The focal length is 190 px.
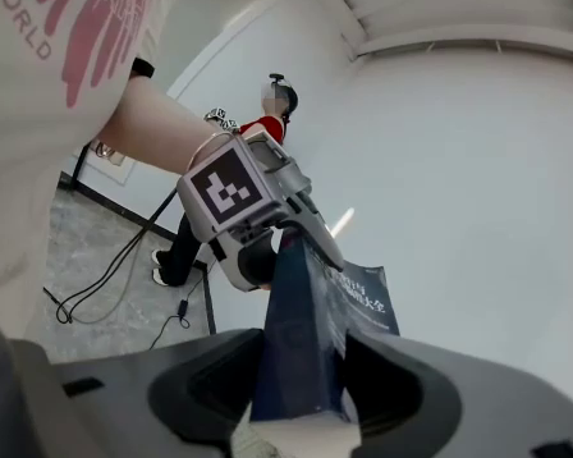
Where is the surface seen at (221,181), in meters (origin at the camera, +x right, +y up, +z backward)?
(-0.042, 0.031, -0.123)

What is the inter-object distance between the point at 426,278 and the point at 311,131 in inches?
26.85

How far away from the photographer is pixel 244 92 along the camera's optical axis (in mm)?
1143

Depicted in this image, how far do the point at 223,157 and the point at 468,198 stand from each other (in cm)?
61.1

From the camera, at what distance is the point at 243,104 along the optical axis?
1.11 m

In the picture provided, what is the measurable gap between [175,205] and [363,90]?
1146 mm

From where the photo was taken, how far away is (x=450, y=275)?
378 millimetres

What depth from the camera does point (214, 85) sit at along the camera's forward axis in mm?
1086

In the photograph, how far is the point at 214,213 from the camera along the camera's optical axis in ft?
0.41

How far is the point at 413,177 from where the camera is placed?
1.638 ft

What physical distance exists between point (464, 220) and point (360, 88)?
27.05 inches

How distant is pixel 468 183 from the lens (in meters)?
0.41

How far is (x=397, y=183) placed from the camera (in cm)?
51.9

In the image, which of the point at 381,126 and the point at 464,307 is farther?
the point at 381,126

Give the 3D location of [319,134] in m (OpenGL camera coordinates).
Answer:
(0.126, 0.378, -0.725)

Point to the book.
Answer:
[301, 334]

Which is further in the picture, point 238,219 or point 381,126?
point 381,126

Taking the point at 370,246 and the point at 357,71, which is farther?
the point at 357,71
